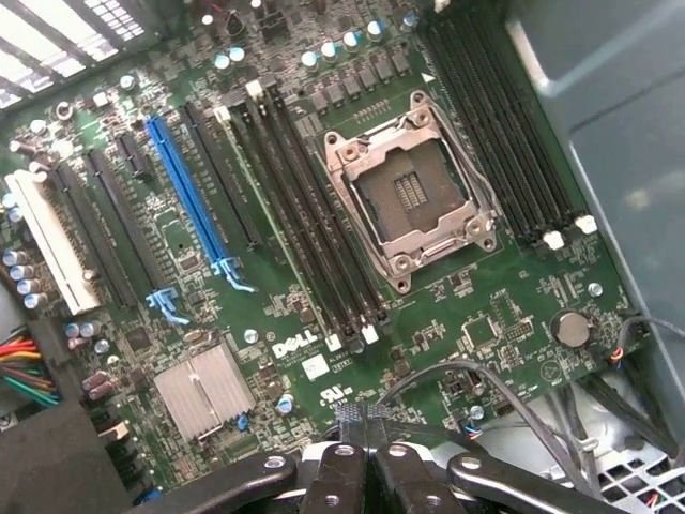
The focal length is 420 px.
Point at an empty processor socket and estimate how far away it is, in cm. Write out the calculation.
Pixel: (412, 193)
Edge pixels: (379, 124), (445, 255)
Span in the image = √((445 − 379)² + (255 − 124)²) = 147 px
Actual span ≈ 8.4 cm
Distance = focal length × actual span / span in the image = 420 × 8.4 / 147 = 24.0 cm
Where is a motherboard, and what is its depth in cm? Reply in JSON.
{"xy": [320, 352], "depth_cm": 25.0}
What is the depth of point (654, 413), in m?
0.265
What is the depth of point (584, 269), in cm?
25.0
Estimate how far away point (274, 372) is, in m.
0.249
